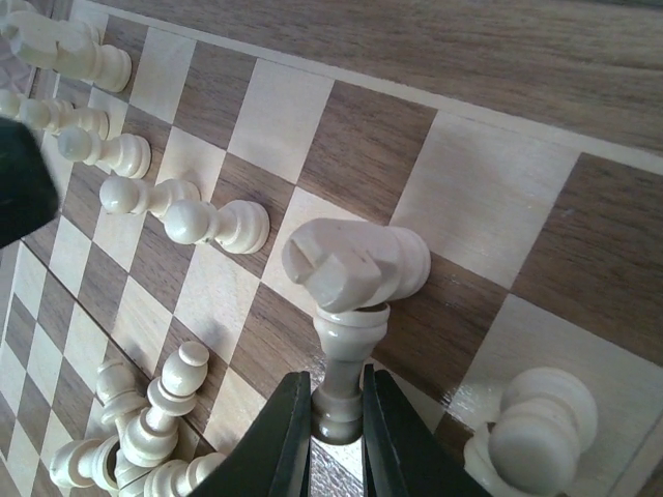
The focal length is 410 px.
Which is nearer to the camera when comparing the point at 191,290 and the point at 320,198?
the point at 320,198

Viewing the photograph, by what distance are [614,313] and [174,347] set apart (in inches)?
5.04

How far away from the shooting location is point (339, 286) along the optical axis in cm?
6.6

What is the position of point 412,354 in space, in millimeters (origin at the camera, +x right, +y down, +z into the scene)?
(19, 25, 94)

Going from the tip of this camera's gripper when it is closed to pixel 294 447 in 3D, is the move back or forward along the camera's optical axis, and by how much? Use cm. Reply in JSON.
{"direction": "back", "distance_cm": 2.7}

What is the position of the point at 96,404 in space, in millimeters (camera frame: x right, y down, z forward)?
(-98, 66, 169)

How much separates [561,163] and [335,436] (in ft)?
0.238

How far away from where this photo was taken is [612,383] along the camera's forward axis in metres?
0.073

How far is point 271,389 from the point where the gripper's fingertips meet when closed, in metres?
0.029

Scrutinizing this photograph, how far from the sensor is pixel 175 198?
0.419ft

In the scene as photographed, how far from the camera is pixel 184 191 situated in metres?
0.131

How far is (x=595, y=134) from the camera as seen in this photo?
0.075m

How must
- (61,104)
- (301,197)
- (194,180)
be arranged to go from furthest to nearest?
1. (61,104)
2. (194,180)
3. (301,197)

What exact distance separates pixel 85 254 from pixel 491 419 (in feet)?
0.557

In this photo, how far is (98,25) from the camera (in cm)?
17.1

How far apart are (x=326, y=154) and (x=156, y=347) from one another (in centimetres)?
9.5

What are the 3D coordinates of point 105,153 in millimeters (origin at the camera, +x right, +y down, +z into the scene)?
(-77, -33, 138)

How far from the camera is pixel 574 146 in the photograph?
0.252 ft

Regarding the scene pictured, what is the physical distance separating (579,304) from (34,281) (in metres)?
0.232

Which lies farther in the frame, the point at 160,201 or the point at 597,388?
the point at 160,201

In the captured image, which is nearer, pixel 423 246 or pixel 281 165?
pixel 423 246

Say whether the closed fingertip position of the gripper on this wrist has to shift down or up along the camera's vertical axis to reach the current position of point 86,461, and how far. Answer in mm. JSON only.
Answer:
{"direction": "down", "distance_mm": 44}

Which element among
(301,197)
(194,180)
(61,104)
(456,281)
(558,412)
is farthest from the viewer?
(61,104)

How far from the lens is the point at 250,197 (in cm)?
12.2

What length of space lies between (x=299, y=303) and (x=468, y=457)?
5.4 cm

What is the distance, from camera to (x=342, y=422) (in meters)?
0.086

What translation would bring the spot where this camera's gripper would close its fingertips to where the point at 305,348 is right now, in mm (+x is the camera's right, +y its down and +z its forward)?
(-8, -7, 15)
